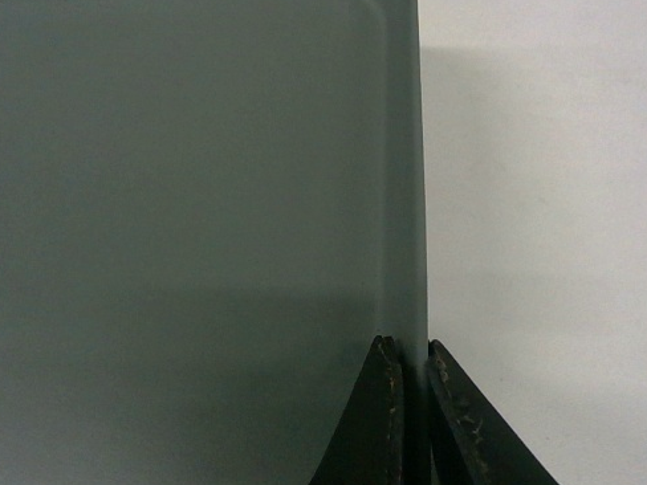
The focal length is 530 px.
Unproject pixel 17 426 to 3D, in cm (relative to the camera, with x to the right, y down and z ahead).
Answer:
(-5.9, 3.6, 10.7)

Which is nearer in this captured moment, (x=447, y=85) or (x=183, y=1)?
(x=183, y=1)

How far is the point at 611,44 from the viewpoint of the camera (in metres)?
0.220

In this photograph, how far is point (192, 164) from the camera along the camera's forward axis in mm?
136

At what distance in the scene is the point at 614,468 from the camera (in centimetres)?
14.0

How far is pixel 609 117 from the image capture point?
7.89 inches

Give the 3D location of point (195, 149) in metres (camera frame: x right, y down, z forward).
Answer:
(-0.033, -0.024, 0.138)

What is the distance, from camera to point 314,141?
0.137m

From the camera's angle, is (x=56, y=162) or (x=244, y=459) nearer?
(x=244, y=459)

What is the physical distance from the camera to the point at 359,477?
0.067 metres

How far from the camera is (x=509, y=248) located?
17.4 cm

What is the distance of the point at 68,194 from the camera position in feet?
0.445

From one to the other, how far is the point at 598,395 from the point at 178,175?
13.1 centimetres

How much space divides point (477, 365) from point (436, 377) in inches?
3.04

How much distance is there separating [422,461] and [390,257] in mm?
43

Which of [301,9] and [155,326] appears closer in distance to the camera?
[155,326]

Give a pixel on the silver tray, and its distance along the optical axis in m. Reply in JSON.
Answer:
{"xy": [159, 174], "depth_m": 0.136}

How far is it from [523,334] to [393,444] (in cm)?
10.1
